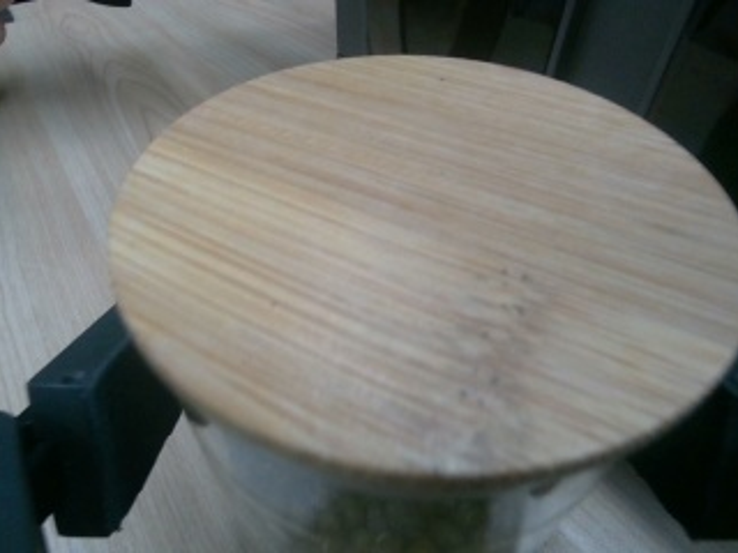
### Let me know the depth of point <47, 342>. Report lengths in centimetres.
18.7

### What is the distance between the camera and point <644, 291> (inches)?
2.9

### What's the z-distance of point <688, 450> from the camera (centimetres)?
7.5

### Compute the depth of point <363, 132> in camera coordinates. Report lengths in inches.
3.9

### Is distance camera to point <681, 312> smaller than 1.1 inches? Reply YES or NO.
NO

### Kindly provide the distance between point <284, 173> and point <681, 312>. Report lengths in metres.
0.054

